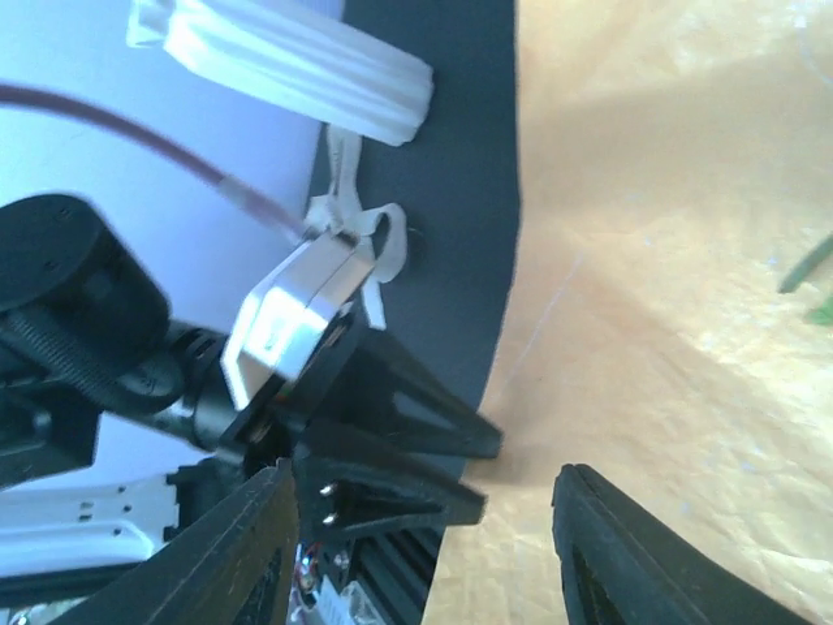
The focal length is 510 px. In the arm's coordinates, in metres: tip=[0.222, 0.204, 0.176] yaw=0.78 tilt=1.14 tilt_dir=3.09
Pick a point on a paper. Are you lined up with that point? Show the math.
Paper: pixel (655, 363)
Spot straight below the gripper: (806, 474)
Error right in the picture ≈ -0.053 m
Error up in the picture ≈ 0.049 m
Picture right, in the arm's axes = (cos(yaw), sin(yaw)) = (cos(0.78), sin(0.78)) = (0.711, 0.703)
Picture up, in the arm's axes = (-sin(yaw), cos(yaw)) = (-0.703, 0.711)
Move = error right × picture right + error up × picture up = -0.053 × (0.711, 0.703) + 0.049 × (-0.703, 0.711) = (-0.072, -0.002) m
New position = tip + move = (0.222, 0.204) + (-0.072, -0.002) = (0.150, 0.202) m
Length of the move = √((-0.072)² + (-0.002)²) = 0.072 m
Lined up (within 0.02 m)? 0.072 ≥ 0.02, so no
